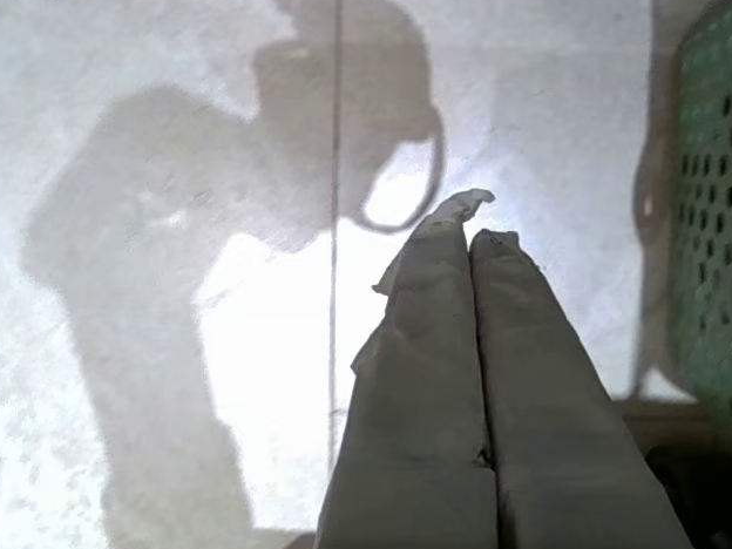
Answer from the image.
What's the distance from my viewpoint to the spot at (x=141, y=219)? -> 65.7 cm
What's the distance from my viewpoint to the spot at (x=539, y=78)? -> 64.3 cm
What's the distance from my viewpoint to the spot at (x=211, y=217)? -> 65.7 cm
What's the distance from my viewpoint to the spot at (x=69, y=432)? -> 67.8 cm
What's the distance from my viewpoint to the spot at (x=238, y=519)? -> 68.8 cm
